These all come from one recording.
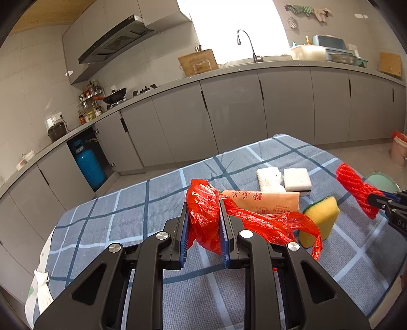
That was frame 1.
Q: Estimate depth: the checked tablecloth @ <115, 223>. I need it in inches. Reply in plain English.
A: In camera coordinates, the checked tablecloth @ <115, 223> has a depth of 12.9 inches.
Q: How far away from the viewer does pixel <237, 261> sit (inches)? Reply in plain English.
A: Pixel <237, 261> has a depth from the camera of 2.5 inches.
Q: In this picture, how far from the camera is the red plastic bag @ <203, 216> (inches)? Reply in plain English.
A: The camera is separated from the red plastic bag @ <203, 216> by 4.0 inches.
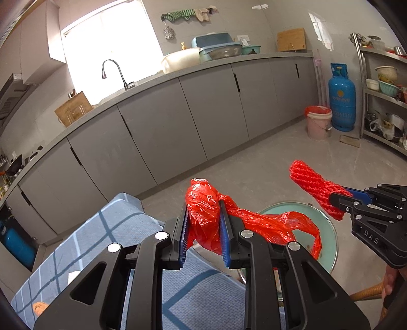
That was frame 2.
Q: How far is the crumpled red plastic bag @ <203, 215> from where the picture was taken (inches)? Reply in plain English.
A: The distance between the camera and the crumpled red plastic bag @ <203, 215> comes out to 4.0 inches.
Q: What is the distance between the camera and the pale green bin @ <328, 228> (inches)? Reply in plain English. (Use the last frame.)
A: From where the picture was taken, the pale green bin @ <328, 228> is about 9.3 inches away.
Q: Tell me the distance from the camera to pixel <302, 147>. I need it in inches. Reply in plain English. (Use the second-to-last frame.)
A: The estimated depth of pixel <302, 147> from the camera is 15.2 inches.
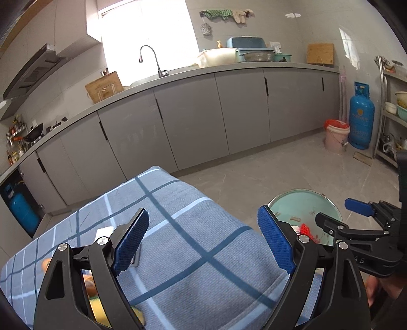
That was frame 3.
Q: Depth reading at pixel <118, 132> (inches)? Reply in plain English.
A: The distance between the camera and pixel <118, 132> comes out to 38.6 inches.
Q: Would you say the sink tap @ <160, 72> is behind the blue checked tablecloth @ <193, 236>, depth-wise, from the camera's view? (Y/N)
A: Y
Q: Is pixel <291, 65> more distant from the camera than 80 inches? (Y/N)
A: N
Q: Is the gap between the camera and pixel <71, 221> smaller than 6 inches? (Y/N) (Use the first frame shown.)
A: N
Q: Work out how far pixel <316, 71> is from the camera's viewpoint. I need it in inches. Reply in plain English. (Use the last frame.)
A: Along the camera's viewing axis, pixel <316, 71> is 41.0 inches out.
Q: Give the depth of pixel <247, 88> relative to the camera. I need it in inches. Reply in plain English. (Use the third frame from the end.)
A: The distance between the camera and pixel <247, 88> comes out to 39.1 inches.
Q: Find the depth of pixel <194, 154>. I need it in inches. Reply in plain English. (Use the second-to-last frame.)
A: The photo places pixel <194, 154> at a depth of 45.9 inches.
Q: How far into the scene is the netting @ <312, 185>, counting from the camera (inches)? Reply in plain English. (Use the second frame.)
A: The distance between the lens and the netting @ <312, 185> is 6.8 inches.
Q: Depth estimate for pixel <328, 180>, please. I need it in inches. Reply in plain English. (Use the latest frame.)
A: Pixel <328, 180> lies at roughly 33.2 inches from the camera.
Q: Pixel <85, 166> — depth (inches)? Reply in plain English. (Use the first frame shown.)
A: Pixel <85, 166> sits 55.3 inches from the camera.
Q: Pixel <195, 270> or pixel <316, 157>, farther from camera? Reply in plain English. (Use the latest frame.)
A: Between pixel <195, 270> and pixel <316, 157>, the one lying at greater depth is pixel <316, 157>.
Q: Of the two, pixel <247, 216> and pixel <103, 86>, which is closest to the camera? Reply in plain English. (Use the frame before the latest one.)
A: Of pixel <103, 86> and pixel <247, 216>, the one nearer the lens is pixel <247, 216>.
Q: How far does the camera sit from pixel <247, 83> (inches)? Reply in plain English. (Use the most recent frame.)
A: The camera is separated from pixel <247, 83> by 39.9 inches.
